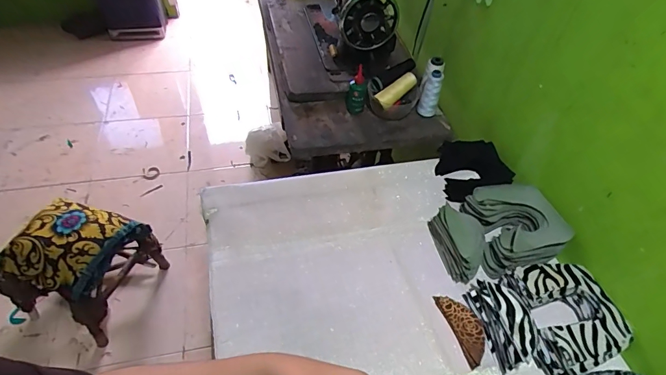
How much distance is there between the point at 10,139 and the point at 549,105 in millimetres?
2399

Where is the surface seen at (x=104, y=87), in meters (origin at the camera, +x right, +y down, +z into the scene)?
(-1.380, -0.601, 2.431)

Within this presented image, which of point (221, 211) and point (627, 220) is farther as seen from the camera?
point (221, 211)

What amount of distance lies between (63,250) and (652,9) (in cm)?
139.1

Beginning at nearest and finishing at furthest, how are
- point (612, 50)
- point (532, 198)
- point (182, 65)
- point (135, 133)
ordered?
point (612, 50) < point (532, 198) < point (135, 133) < point (182, 65)

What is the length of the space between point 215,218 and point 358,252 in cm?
27.5

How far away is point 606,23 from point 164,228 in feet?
5.215

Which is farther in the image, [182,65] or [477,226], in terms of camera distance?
[182,65]

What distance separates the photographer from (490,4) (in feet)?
2.826

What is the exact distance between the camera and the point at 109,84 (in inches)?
95.79

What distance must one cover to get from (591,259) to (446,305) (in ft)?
0.823

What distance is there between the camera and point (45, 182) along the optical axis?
6.060 feet

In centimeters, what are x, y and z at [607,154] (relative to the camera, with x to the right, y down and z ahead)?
(41.4, -5.0, 60.8)

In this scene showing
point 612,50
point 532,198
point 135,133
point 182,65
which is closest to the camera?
point 612,50

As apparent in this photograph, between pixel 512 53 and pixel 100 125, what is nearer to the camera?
pixel 512 53

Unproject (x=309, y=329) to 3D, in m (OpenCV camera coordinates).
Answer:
(-0.036, 0.220, 0.624)

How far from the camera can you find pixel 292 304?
647 millimetres

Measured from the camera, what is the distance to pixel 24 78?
232.4 cm

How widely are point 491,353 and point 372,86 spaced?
63.2 centimetres

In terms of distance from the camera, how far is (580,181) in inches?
26.18

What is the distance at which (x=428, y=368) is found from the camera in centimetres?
59.9

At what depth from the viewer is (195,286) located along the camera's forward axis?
4.739ft

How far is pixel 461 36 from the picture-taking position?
997mm
